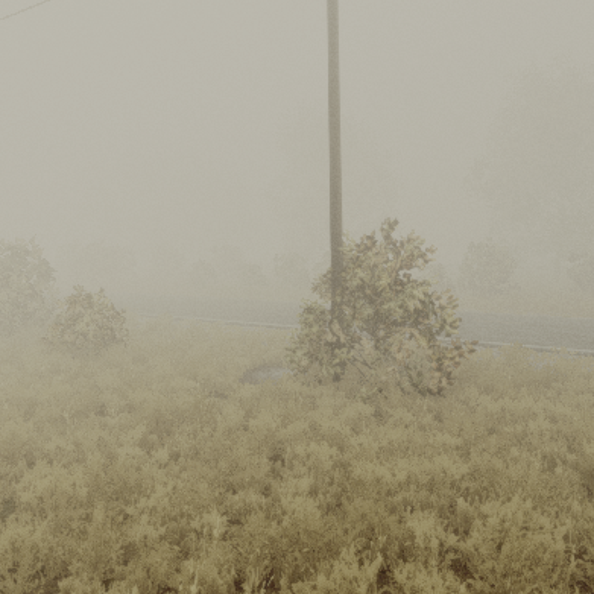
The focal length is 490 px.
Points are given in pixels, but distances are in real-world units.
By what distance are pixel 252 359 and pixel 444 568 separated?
943cm

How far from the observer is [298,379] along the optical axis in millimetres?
11391

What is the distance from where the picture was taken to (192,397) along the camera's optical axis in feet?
32.6

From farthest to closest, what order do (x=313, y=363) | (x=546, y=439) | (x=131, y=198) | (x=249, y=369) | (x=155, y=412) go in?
(x=131, y=198) > (x=249, y=369) > (x=313, y=363) > (x=155, y=412) > (x=546, y=439)

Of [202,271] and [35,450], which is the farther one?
[202,271]

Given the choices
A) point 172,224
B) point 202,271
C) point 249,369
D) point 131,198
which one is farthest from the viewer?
point 131,198

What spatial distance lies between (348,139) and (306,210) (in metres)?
8.74

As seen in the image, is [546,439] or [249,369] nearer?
[546,439]

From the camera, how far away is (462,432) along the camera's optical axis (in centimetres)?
752

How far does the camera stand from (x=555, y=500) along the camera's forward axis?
5874 millimetres

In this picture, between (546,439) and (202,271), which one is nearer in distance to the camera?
(546,439)

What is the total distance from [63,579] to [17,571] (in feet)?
1.64

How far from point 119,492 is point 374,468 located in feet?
10.3

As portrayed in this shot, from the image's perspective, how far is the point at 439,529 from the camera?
5104mm

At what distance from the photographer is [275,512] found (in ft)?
20.2

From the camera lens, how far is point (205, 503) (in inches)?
230

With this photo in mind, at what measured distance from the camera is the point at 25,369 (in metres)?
12.3

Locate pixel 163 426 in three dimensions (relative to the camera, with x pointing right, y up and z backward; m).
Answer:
(-2.32, -2.22, -8.76)

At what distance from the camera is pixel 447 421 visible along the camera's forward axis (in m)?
8.27

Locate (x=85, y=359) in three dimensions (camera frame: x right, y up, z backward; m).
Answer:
(-5.59, -1.60, -13.30)

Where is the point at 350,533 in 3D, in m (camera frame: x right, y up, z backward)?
(0.54, -2.34, -5.02)
